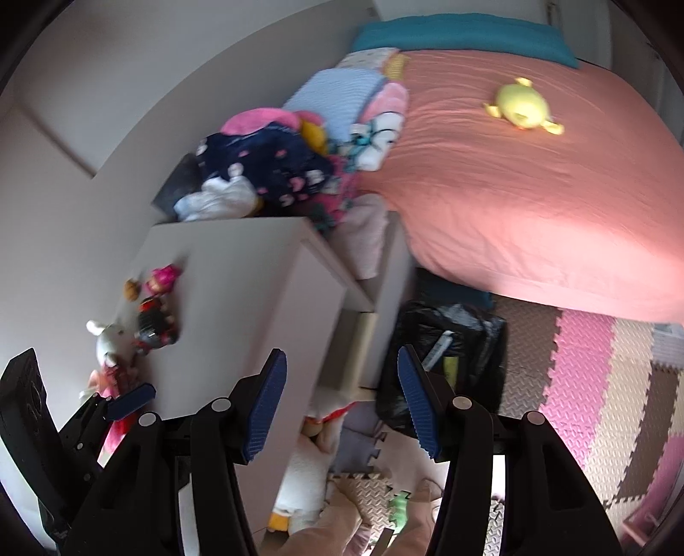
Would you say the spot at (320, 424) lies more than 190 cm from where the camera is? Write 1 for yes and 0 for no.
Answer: 0
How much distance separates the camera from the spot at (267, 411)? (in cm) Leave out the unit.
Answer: 8.8
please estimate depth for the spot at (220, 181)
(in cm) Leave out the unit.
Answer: 55.2
